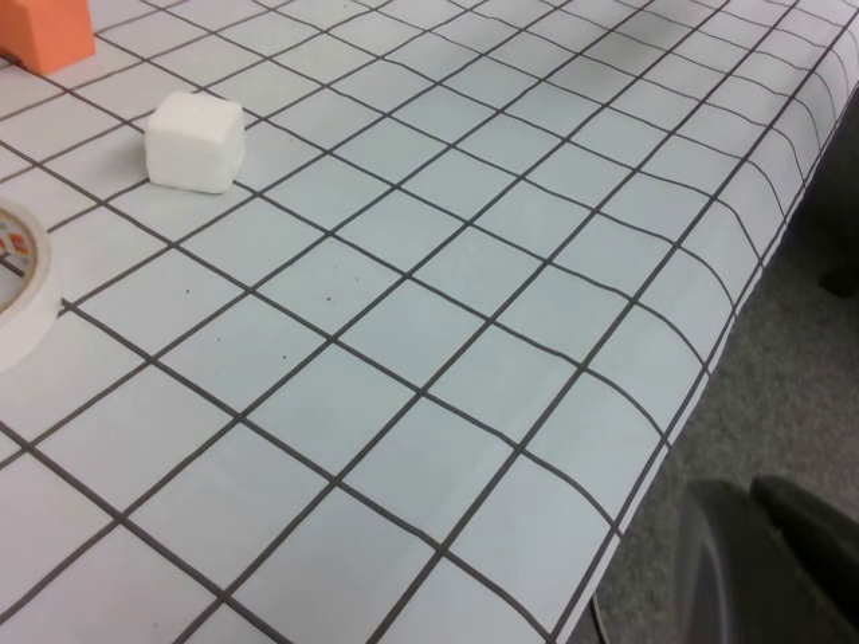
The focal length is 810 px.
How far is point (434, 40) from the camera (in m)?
0.51
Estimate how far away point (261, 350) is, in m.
0.30
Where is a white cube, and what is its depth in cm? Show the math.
Location: (195, 141)
Edge pixels: (144, 133), (244, 150)
Apparent span = √((244 - 144)² + (150 - 133)²) = 101 px
Real span ≈ 4.5 cm
Distance = focal length · real span / apparent span = 810 · 4.5 / 101 = 36.1 cm
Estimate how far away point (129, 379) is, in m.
0.28
